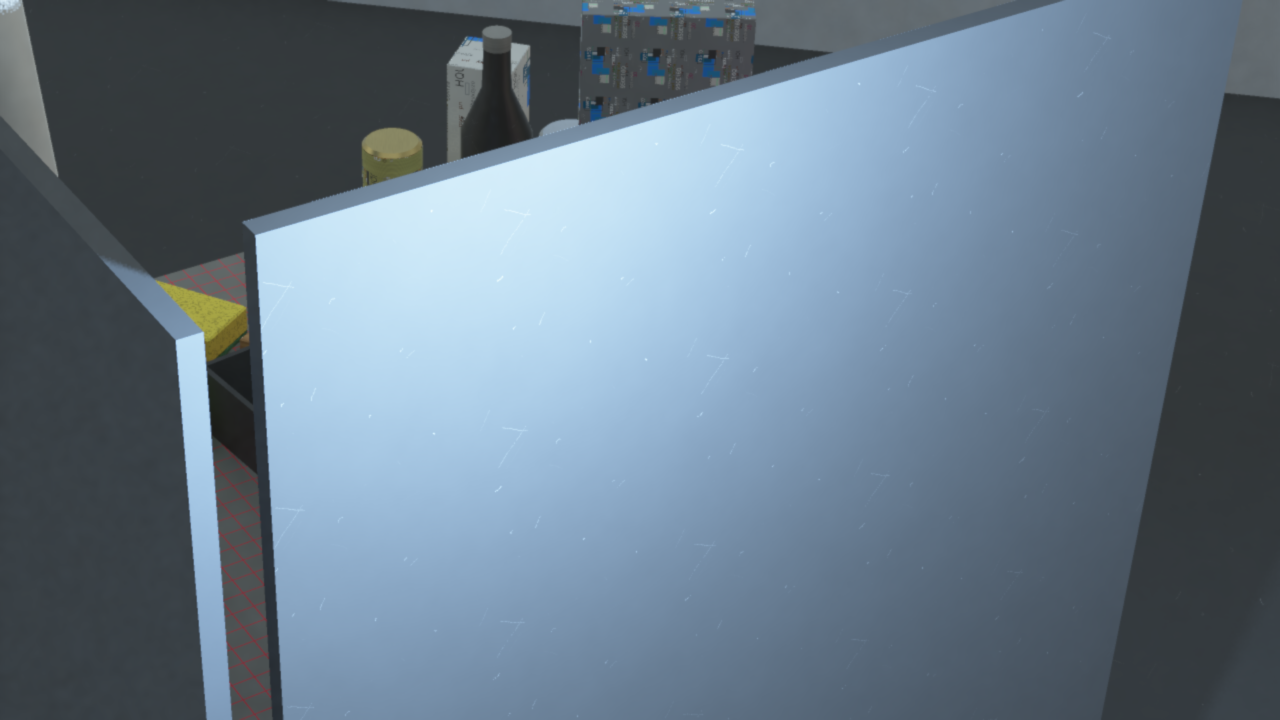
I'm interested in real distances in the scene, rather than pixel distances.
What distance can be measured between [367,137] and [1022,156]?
885 millimetres

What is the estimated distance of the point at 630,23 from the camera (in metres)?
2.460

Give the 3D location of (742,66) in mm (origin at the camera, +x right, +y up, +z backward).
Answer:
(107, 305, -2490)

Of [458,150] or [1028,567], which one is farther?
[458,150]

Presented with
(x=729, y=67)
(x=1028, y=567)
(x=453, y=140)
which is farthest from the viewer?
(x=453, y=140)

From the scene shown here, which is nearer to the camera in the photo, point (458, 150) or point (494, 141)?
point (494, 141)

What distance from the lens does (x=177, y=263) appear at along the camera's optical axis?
4.242m

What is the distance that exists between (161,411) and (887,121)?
24.34 inches

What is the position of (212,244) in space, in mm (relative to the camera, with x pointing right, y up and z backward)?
(-768, 207, -4300)

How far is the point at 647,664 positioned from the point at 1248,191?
2.874 m

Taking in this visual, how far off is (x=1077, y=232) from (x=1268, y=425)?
197.8 centimetres

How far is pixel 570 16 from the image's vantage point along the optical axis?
5.086 metres

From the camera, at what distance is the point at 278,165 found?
4548 mm

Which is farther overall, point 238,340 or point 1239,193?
point 1239,193

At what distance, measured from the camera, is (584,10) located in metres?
2.460

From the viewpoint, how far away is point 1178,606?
11.672 ft

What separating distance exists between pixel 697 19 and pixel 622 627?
733 millimetres

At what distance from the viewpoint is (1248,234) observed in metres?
4.477

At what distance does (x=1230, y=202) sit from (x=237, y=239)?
6.149 ft

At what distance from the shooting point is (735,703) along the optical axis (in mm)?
2155

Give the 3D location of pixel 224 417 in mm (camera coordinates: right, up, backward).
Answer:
(-405, -56, -2333)

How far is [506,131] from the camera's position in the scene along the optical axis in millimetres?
2496

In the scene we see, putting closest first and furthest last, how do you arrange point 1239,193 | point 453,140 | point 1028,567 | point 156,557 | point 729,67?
point 156,557, point 1028,567, point 729,67, point 453,140, point 1239,193
